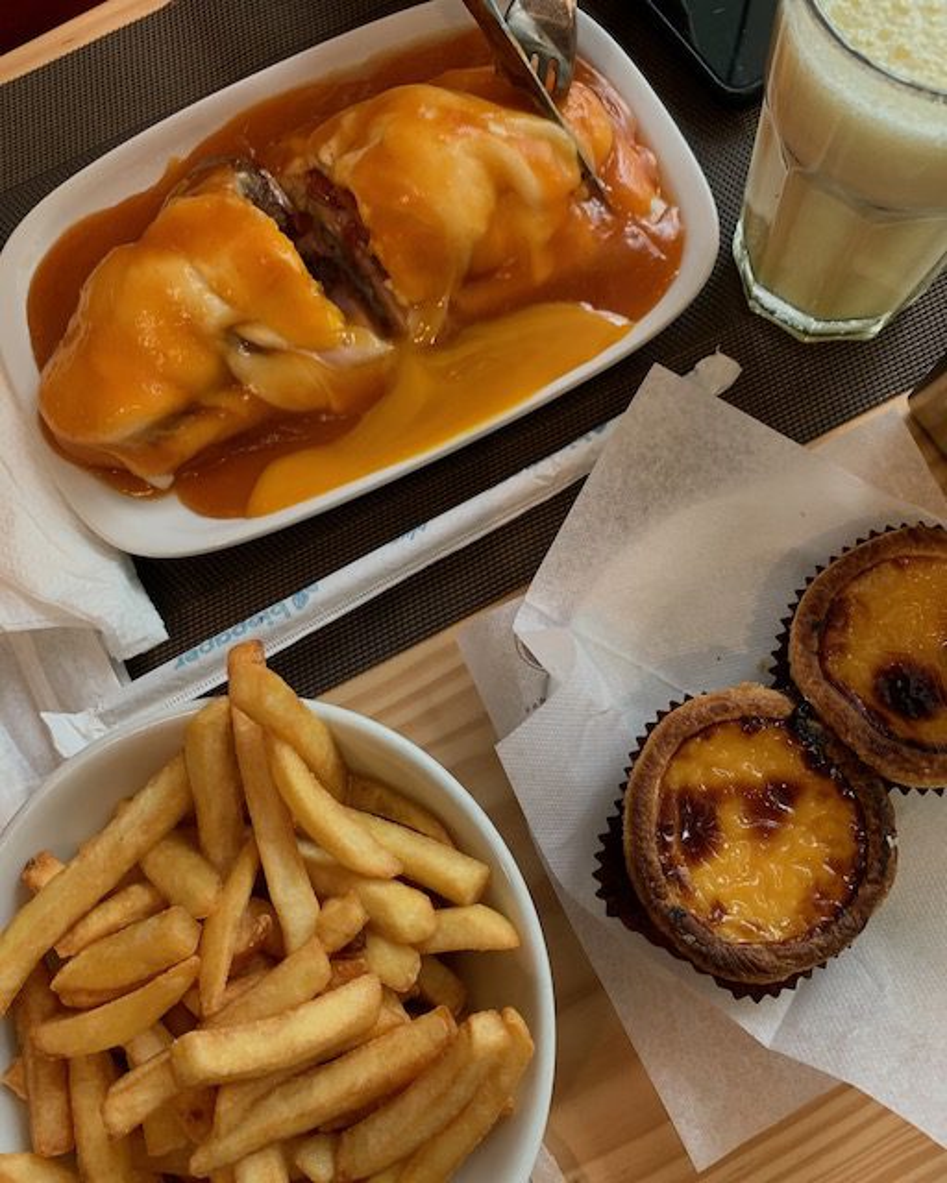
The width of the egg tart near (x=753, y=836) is 7.5 centimeters.
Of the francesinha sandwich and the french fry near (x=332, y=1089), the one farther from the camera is the francesinha sandwich.
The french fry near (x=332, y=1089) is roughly 1.1 centimeters across.
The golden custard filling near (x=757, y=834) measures 5.9 centimeters across.
